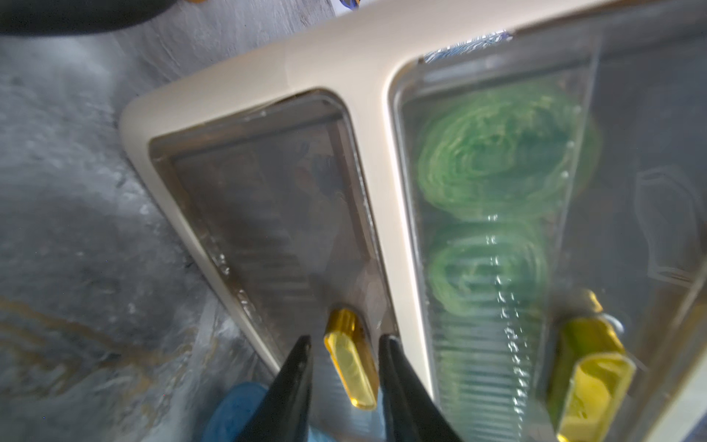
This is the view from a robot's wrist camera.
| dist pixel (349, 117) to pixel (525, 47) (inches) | 1.5 |
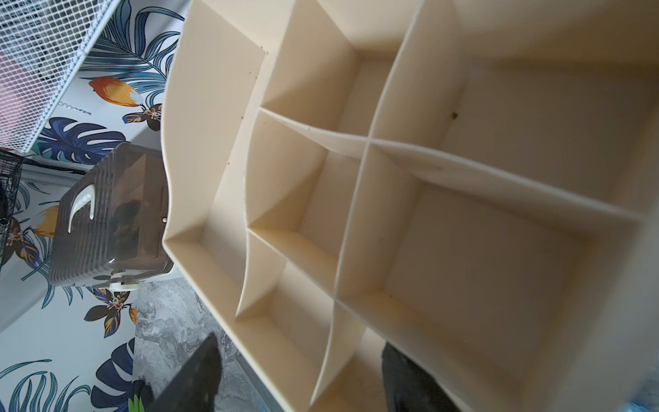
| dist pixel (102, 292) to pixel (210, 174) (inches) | 30.6 |
